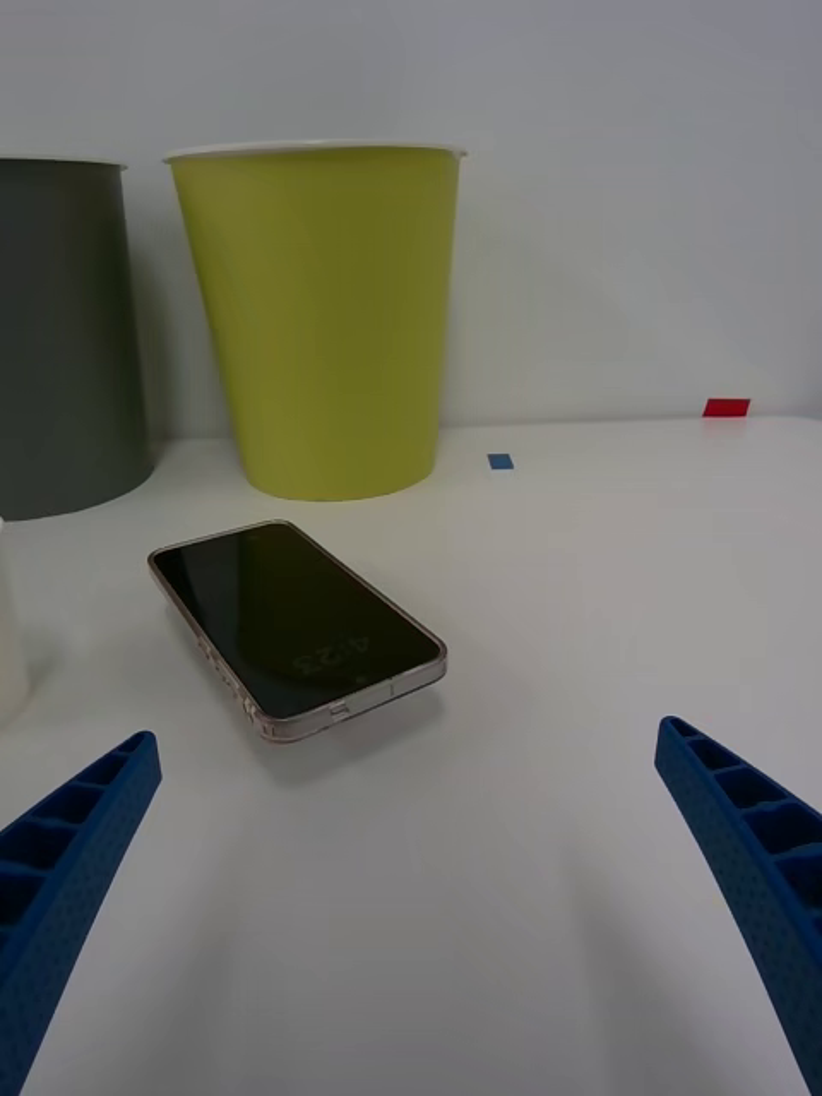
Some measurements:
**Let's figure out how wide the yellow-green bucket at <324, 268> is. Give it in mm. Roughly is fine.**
167 millimeters

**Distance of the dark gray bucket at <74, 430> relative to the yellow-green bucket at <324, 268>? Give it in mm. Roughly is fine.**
214 millimeters

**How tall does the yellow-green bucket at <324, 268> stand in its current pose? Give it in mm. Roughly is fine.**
224 millimeters

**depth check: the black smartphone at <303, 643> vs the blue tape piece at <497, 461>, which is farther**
the blue tape piece

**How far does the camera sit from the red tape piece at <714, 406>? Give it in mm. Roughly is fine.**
666 millimeters

